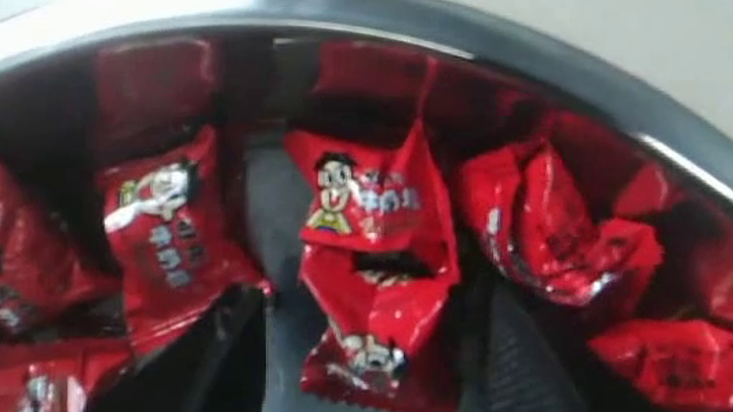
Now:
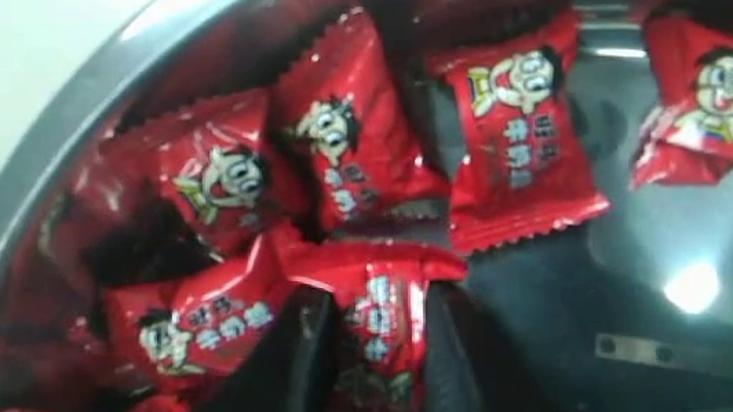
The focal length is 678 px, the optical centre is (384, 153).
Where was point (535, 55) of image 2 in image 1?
[174, 167]
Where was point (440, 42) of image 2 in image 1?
[101, 156]
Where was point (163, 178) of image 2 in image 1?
out of view
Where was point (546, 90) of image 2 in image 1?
[182, 198]
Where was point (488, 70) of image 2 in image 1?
[134, 183]
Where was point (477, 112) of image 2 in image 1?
[121, 223]
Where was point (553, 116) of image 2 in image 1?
[191, 220]
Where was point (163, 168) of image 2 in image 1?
out of view
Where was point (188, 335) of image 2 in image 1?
out of view
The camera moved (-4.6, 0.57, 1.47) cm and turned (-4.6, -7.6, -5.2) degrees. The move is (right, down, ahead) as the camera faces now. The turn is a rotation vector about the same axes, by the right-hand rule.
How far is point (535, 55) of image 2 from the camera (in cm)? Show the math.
In image 1: (174, 167)
Lens distortion: small
Without the rotation = (174, 167) rotated by (4.6, 7.6, 5.2) degrees = (271, 98)
Disparity in x = 271 - 535 = -264 px
Pixels from centre = 271 - 384 = -113 px
Depth = (focal length × move right - pixels from centre × move ahead) / disparity = (678 × (-4.6) - (-113) × 1.47) / (-264) = (-3118.8 - (-166.11)) / (-264) = -2952.69 / (-264) = 11.2 cm
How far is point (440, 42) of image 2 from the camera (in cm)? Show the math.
In image 1: (101, 156)
Lens distortion: small
Without the rotation = (101, 156) rotated by (4.6, 7.6, 5.2) degrees = (204, 82)
Disparity in x = 204 - 440 = -236 px
Pixels from centre = 204 - 384 = -180 px
Depth = (focal length × move right - pixels from centre × move ahead) / disparity = (678 × (-4.6) - (-180) × 1.47) / (-236) = (-3118.8 - (-264.6)) / (-236) = -2854.2 / (-236) = 12.1 cm
